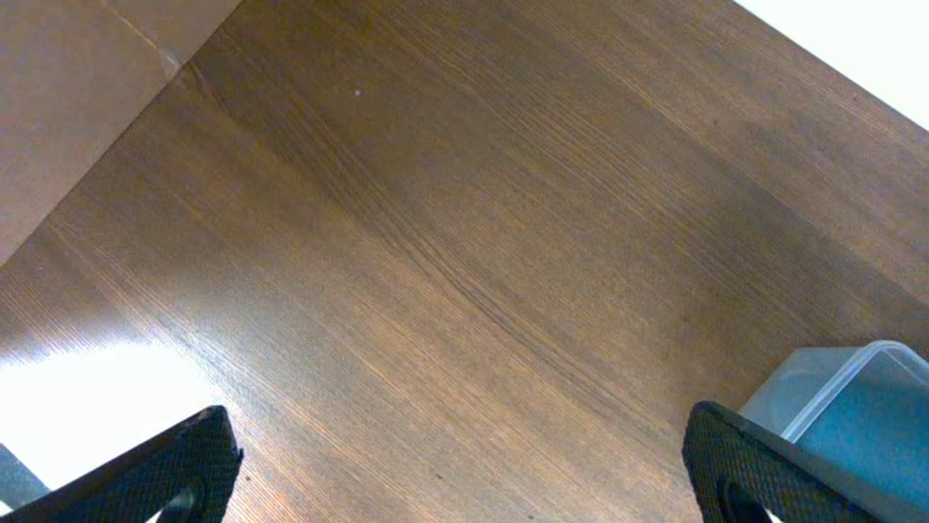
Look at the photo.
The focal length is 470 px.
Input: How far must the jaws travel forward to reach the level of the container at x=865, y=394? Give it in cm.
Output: about 21.9 cm
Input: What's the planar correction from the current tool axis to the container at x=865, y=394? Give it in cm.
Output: right 31.9 cm, then down 18.6 cm
